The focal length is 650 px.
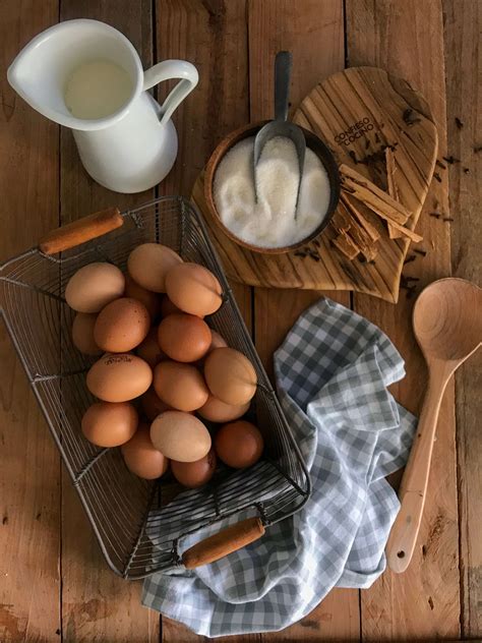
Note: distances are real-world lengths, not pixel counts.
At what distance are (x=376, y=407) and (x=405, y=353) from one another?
78 millimetres

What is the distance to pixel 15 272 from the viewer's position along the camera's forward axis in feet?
2.31

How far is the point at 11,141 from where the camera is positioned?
2.49ft

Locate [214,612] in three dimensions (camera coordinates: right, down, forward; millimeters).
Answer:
(-29, 312, 697)

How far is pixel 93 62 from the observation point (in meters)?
0.63

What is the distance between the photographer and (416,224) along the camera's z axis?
0.75 metres

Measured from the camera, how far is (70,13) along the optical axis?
77 centimetres

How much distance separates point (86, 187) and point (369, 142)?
1.08ft

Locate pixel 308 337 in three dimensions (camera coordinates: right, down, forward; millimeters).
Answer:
(76, 18, 732)

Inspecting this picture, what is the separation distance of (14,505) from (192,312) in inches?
12.3

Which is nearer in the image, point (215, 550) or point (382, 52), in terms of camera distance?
point (215, 550)

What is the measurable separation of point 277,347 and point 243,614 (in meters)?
0.29

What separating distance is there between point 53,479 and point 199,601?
0.21 metres

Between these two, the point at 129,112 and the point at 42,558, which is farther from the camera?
the point at 42,558

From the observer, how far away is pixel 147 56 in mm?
765

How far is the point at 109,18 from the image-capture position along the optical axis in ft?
2.52

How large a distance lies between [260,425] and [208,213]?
245 mm

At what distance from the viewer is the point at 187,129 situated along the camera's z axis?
76cm

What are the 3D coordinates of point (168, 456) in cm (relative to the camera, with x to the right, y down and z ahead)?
(-7, 13, 63)

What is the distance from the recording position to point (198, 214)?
2.13 feet
